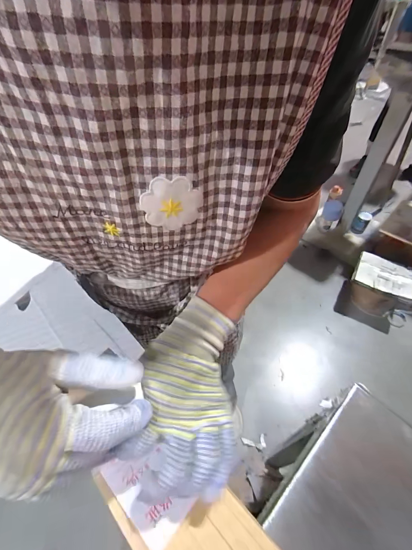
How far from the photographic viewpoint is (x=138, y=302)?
398 mm

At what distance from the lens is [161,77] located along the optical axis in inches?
5.40

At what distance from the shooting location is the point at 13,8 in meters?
0.111

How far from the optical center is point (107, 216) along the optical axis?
204 mm

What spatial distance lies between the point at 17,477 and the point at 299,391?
3.729 ft

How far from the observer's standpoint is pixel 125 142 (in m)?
0.160

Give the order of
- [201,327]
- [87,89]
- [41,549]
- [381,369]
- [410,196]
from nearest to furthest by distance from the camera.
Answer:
[87,89] → [201,327] → [41,549] → [381,369] → [410,196]

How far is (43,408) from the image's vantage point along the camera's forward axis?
0.505ft

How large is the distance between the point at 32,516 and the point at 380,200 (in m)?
2.105

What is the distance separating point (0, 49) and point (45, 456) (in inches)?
8.49

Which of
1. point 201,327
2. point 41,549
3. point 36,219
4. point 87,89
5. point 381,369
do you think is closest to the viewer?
point 87,89

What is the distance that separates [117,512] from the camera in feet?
0.709

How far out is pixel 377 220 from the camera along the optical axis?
4.727ft

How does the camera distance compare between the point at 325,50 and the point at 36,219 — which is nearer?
the point at 325,50

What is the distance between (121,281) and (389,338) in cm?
126.0

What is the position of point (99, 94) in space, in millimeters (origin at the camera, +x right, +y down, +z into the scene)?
(-57, -96, 135)

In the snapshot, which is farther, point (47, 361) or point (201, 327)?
point (201, 327)

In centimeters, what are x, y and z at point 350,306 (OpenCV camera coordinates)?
(71.2, 15.6, 124.2)

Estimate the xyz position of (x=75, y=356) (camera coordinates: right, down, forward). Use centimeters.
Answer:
(-9.7, 6.0, 18.7)

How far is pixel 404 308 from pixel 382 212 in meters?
0.595

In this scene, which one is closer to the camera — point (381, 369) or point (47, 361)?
point (47, 361)

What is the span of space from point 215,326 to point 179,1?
22.7cm

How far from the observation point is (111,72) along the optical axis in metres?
0.129
